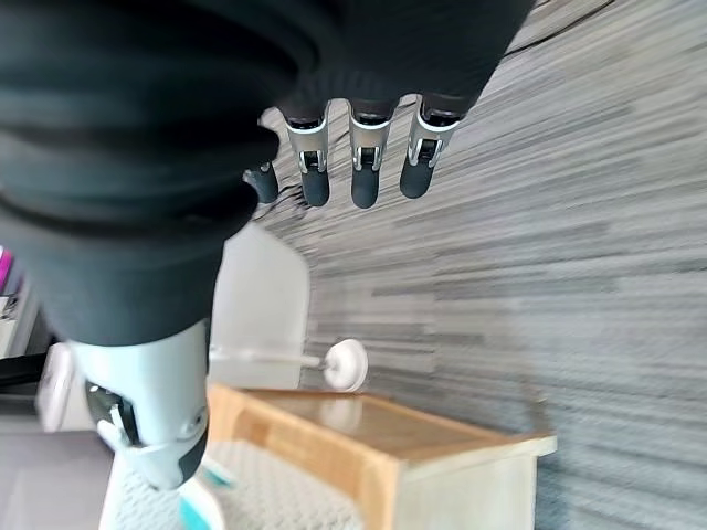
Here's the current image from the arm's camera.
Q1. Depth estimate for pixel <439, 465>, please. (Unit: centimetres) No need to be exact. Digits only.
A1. 36

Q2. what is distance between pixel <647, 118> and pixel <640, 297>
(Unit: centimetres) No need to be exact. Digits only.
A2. 31

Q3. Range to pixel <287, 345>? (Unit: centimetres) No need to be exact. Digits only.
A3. 99

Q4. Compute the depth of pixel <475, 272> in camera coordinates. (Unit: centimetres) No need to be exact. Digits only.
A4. 74

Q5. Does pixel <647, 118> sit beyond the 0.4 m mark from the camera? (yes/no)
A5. yes

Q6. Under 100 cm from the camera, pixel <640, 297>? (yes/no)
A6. yes

